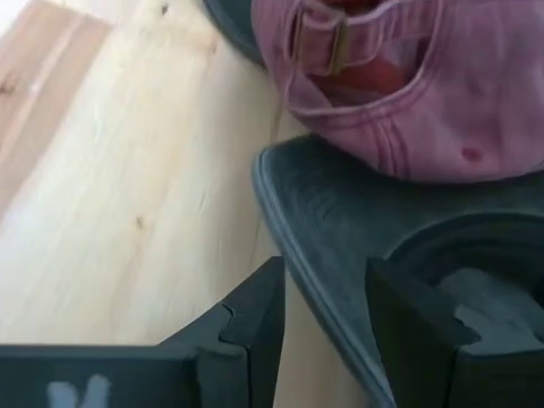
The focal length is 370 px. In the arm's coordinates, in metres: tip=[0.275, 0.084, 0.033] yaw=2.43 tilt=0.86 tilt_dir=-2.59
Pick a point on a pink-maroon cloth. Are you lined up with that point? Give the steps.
Pink-maroon cloth: at (467, 90)
Going straight down, the gripper lands at: (274, 301)
Error right in the picture ~ 0.073 m
Error up in the picture ~ 0.091 m
Picture right, in the arm's axes = (cos(yaw), sin(yaw)) = (cos(2.43), sin(2.43)) = (-0.757, 0.653)
Picture up, in the arm's axes = (-sin(yaw), cos(yaw)) = (-0.653, -0.757)
Move = error right * picture right + error up * picture up = 0.073 * (-0.757, 0.653) + 0.091 * (-0.653, -0.757) = (-0.115, -0.021) m
New position = tip + move = (0.275, 0.084) + (-0.115, -0.021) = (0.160, 0.063) m
Length of the move = sqrt((-0.115)**2 + (-0.021)**2) = 0.117 m
Lined up (within 0.02 m)? 0.117 >= 0.02, so no
